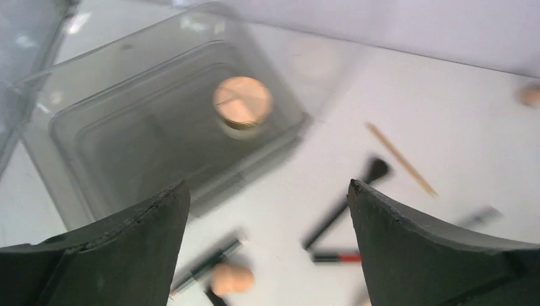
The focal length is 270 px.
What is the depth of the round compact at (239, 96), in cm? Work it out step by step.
Physical size ≈ 5.9 cm
Endpoints: (228, 79), (258, 125)
Apparent size = √((258 − 228)² + (125 − 79)²) = 55 px
Distance from the camera = focal length × physical size ÷ apparent size = 270 × 5.9 ÷ 55 = 29.0 cm
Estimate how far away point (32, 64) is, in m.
0.468
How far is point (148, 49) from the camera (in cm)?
30.9
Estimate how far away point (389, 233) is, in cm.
9.7
